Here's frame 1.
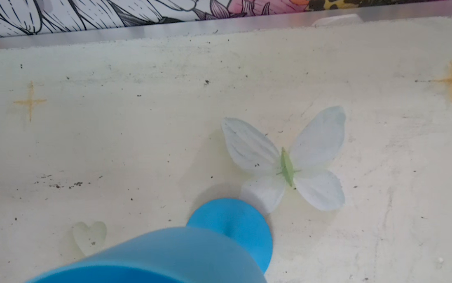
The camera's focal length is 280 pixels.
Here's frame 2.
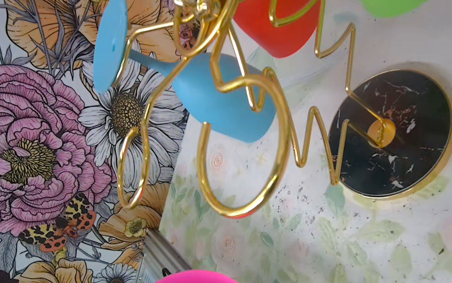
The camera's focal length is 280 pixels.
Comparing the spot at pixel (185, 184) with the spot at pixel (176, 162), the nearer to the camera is the spot at pixel (185, 184).
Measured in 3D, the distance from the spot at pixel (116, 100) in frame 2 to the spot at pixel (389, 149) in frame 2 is 24.7 inches.
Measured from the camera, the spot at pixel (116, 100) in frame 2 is 29.0 inches away.
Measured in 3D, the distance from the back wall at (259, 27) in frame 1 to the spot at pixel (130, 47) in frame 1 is 4.7 inches.
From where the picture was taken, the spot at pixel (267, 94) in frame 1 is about 9.8 inches away.
